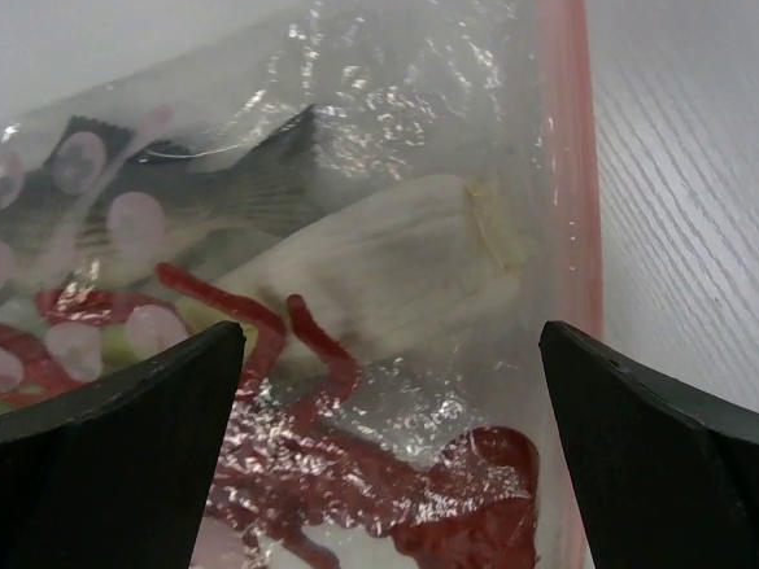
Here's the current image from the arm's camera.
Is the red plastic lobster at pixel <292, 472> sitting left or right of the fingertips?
left
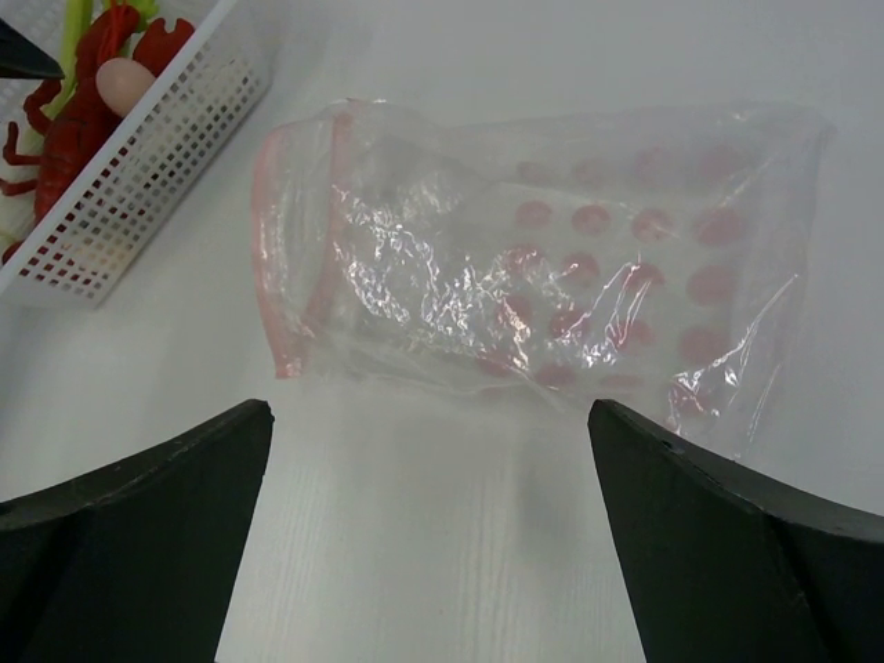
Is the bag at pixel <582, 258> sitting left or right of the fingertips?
right
